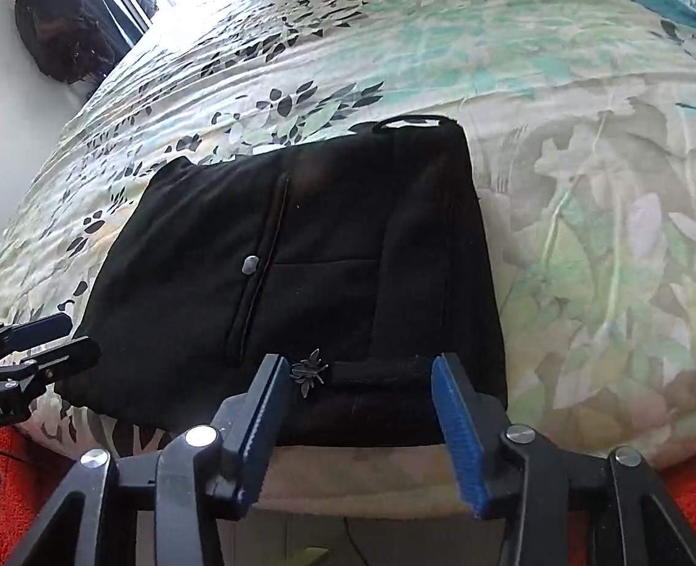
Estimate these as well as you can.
distance from camera to the spot at column 350, row 260 (cm)? Answer in a sentence. The camera is separated from the spot at column 350, row 260 by 18.9 cm.
Of the spot at column 382, row 224 and the spot at column 107, row 443, which lies nearer to the camera? Answer in a sentence. Of the spot at column 382, row 224 and the spot at column 107, row 443, nearest the camera position is the spot at column 382, row 224.
Kindly provide the distance between the spot at column 107, row 443 and the spot at column 227, row 2. In cm, please. Answer in a sentence. The Euclidean distance from the spot at column 107, row 443 to the spot at column 227, row 2 measures 129.1 cm.
How far away does the spot at column 629, row 415 sit from the point where this was shot (cm)? Answer in a sentence. Along the camera's viewing axis, the spot at column 629, row 415 is 14.4 cm out.
I'd like the distance from the camera to the spot at column 165, row 122. In cm, please. Answer in a sentence. The picture puts the spot at column 165, row 122 at a depth of 51.6 cm.
